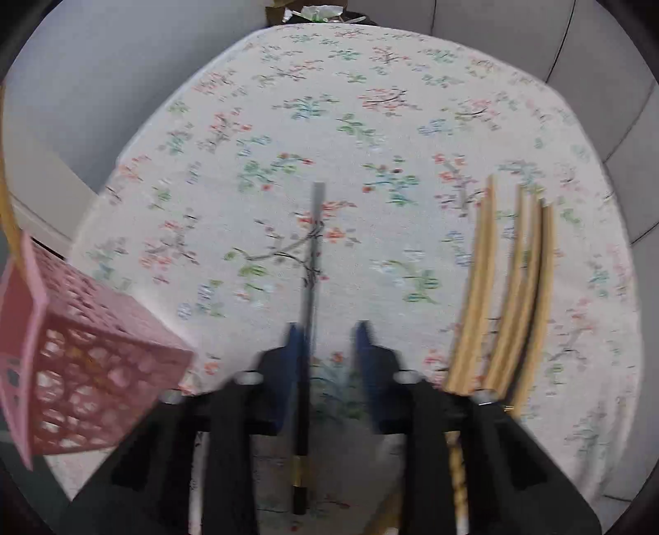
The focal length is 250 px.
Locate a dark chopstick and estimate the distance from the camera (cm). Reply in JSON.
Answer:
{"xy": [311, 268], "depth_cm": 13.9}

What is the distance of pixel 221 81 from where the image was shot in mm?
217

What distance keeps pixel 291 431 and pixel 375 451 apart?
44mm

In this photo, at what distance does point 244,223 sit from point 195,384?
102mm

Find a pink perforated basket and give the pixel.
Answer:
(82, 371)

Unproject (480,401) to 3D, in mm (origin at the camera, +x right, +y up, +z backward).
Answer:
(48, -42, -62)

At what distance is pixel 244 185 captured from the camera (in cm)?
16.2

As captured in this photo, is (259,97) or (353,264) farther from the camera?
(259,97)

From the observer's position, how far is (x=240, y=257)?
144mm

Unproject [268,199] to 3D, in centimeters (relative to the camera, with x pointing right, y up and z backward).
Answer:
(-3.9, 4.5, -15.7)

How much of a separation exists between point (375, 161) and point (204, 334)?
155 millimetres

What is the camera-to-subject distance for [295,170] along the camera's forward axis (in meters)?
0.16

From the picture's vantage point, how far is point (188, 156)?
0.586ft

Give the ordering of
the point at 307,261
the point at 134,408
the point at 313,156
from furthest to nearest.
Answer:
the point at 313,156 > the point at 307,261 > the point at 134,408

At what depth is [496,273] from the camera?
5.13 inches

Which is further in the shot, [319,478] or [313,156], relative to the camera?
[313,156]

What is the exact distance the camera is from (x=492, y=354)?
113mm

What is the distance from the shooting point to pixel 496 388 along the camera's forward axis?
10.4 centimetres

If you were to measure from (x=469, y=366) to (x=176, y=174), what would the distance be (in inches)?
9.68
